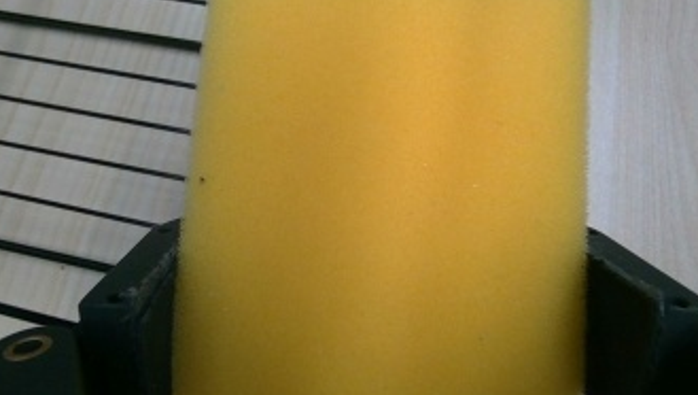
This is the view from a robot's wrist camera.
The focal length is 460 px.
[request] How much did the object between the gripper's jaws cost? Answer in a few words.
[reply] Can't tell from the photo.
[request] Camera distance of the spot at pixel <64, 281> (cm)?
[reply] 18.0 cm
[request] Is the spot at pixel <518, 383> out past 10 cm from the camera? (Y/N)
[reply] N
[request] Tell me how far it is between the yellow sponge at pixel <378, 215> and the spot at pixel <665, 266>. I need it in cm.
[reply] 16.5 cm
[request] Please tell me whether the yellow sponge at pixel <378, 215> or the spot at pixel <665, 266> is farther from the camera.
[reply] the spot at pixel <665, 266>
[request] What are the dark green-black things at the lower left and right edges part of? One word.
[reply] Gripper
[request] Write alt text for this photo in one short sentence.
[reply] A yellow foam block sits between two dark gripper jaws, with black wires over a pale wood-grain surface on the left.
